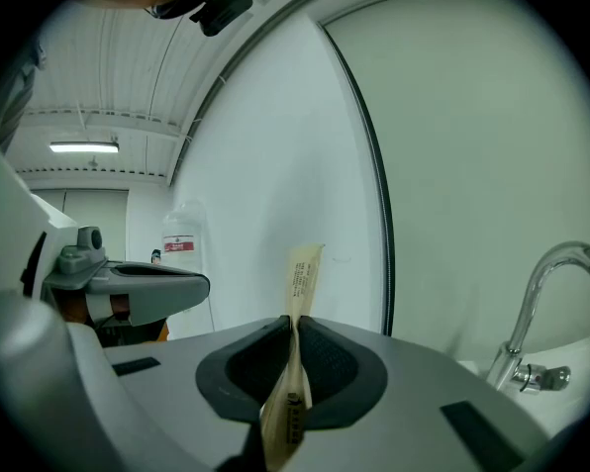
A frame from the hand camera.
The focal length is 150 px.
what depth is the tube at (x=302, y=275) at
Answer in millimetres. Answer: Estimated at 124 millimetres.
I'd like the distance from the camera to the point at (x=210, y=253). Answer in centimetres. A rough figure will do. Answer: 83 centimetres or so.
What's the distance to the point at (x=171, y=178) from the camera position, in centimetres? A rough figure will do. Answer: Looks like 266 centimetres.
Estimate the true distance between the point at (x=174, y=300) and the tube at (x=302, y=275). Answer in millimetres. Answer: I get 107 millimetres.
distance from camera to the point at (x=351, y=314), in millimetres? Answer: 273 millimetres from the camera.
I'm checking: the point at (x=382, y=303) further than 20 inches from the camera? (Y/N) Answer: N
